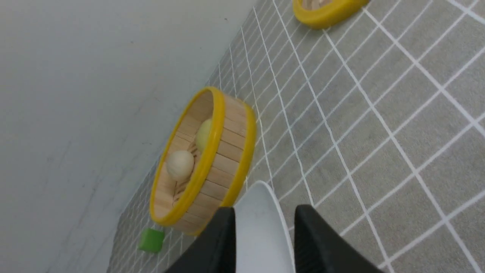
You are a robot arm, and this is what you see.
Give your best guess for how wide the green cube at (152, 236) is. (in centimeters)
Around 4.2 cm
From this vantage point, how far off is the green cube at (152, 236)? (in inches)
Around 25.4 in
